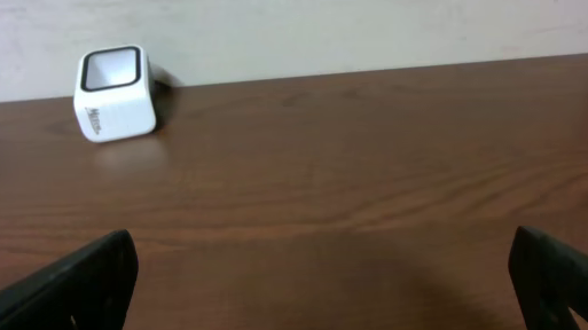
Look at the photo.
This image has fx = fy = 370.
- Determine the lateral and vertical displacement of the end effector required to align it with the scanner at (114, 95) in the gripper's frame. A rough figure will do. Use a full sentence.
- Move the gripper 25 centimeters to the left and 8 centimeters down.
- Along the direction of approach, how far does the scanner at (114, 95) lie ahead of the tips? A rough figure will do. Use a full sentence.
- The remaining forward travel before the fingers are even with the scanner at (114, 95) is 35 centimeters.
